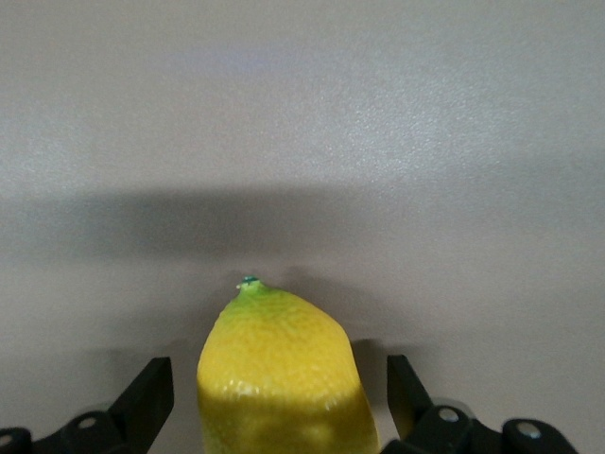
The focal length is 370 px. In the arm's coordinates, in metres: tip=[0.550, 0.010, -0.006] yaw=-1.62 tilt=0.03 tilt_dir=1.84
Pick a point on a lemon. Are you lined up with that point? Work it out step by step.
Lemon: at (279, 379)
Where the gripper would land: (280, 361)
Offset right in the picture ~ 0.004 m
Offset up in the picture ~ 0.021 m (measured parallel to the ground, though from here the point appears below the landing spot)
Picture right, in the arm's axes = (cos(yaw), sin(yaw)) = (cos(-1.62), sin(-1.62)) = (-0.049, -0.999)
Picture up, in the arm's axes = (-sin(yaw), cos(yaw)) = (0.999, -0.049)
Move = offset right * picture right + offset up * picture up = 0.004 * (-0.049, -0.999) + 0.021 * (0.999, -0.049) = (0.021, -0.005) m
Goal = tip + move = (0.550, 0.010) + (0.021, -0.005) = (0.571, 0.005) m
Distance to move = sqrt(0.021**2 + (-0.005)**2) = 0.022 m
Lined up (within 0.02 m)? 0.022 >= 0.02, so no
